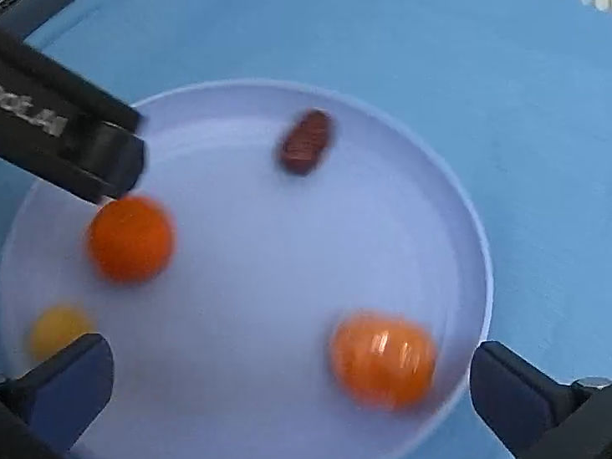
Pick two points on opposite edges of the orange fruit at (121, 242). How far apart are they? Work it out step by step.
True size ≈ 3.6 cm
Edges: (89, 253), (172, 227)
Size in the image = √((172 - 89)² + (253 - 227)²) = 87 px
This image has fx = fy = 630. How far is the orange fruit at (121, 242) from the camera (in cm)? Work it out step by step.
Depth = focal length × true size / size in the image = 630 × 3.6 / 87 = 26.1 cm
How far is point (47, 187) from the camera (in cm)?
26.0
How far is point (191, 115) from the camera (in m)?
0.298
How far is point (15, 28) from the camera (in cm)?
33.1
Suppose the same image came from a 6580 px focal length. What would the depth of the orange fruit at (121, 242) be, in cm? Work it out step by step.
Depth = focal length × true size / size in the image = 6580 × 3.6 / 87 = 272.3 cm
